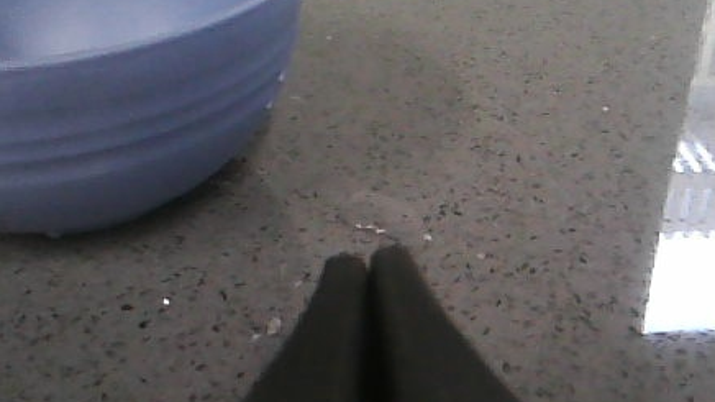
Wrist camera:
Can you tell how far the bowl @ x=61, y=61 is from the camera? -> Its depth is about 176 mm.
In camera terms, does the TCP go up or down to point at the bowl @ x=61, y=61? -> Needs to go up.
how far left or right do the fingers have to go to be in line with the bowl @ x=61, y=61 -> Close to 68 mm left.
